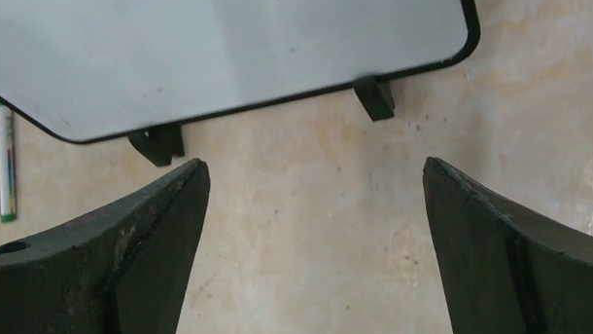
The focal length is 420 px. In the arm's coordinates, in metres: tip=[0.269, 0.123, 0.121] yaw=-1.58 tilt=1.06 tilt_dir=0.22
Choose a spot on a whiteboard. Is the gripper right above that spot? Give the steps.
Whiteboard: pixel (205, 29)
Spot straight below the gripper: (387, 168)
Error right in the picture ≈ -0.070 m
Error up in the picture ≈ 0.066 m
Picture right, in the arm's axes = (cos(yaw), sin(yaw)) = (cos(-1.58), sin(-1.58)) = (-0.009, -1.000)
Picture up, in the arm's axes = (-sin(yaw), cos(yaw)) = (1.000, -0.009)
Move = error right × picture right + error up × picture up = -0.070 × (-0.009, -1.000) + 0.066 × (1.000, -0.009) = (0.067, 0.069) m
Target = tip + move = (0.269, 0.123) + (0.067, 0.069) = (0.336, 0.192) m
Length of the move = √(0.067² + 0.069²) = 0.096 m
Lined up (within 0.02 m)? 0.096 ≥ 0.02, so no
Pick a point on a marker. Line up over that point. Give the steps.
Marker: pixel (8, 136)
Spot straight below the gripper: (387, 168)
Error right in the picture ≈ -0.334 m
Error up in the picture ≈ 0.025 m
Picture right, in the arm's axes = (cos(yaw), sin(yaw)) = (cos(-1.58), sin(-1.58)) = (-0.009, -1.000)
Picture up, in the arm's axes = (-sin(yaw), cos(yaw)) = (1.000, -0.009)
Move = error right × picture right + error up × picture up = -0.334 × (-0.009, -1.000) + 0.025 × (1.000, -0.009) = (0.028, 0.334) m
Target = tip + move = (0.269, 0.123) + (0.028, 0.334) = (0.297, 0.457) m
Length of the move = √(0.028² + 0.334²) = 0.335 m
Lined up already (within 0.02 m)? 0.335 ≥ 0.02, so no
